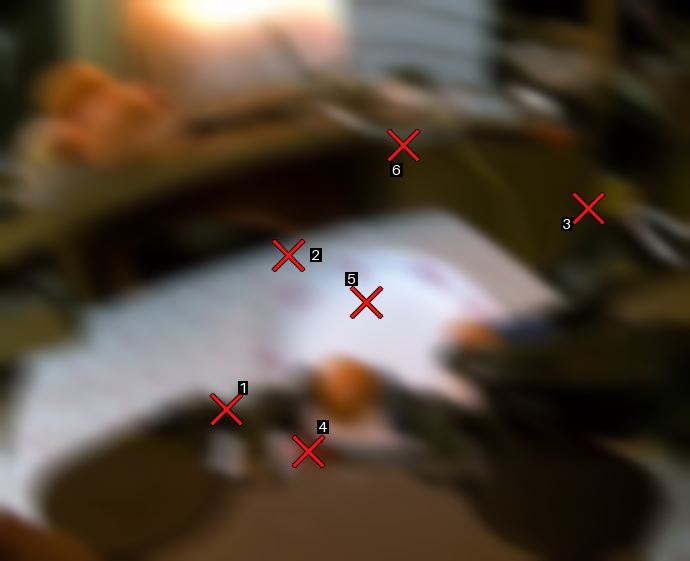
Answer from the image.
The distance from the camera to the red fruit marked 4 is 16.5 centimetres.
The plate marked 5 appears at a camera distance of 27.2 centimetres.
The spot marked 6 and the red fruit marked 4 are 33.2 centimetres apart.
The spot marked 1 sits 9.3 centimetres from the camera.
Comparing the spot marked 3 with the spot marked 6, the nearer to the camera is the spot marked 6.
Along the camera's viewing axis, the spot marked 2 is 34.3 centimetres out.
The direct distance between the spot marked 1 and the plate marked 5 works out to 19.0 centimetres.
